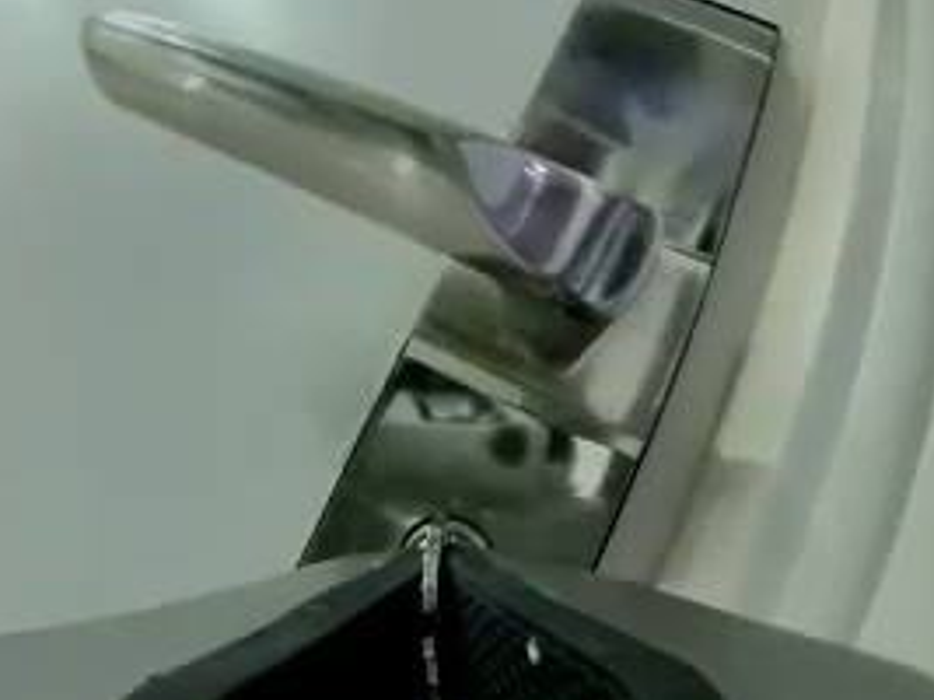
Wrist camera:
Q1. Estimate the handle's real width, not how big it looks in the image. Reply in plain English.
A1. Around 2.2 cm, I'd say.

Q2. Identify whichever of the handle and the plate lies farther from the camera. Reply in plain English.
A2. The plate is farther.

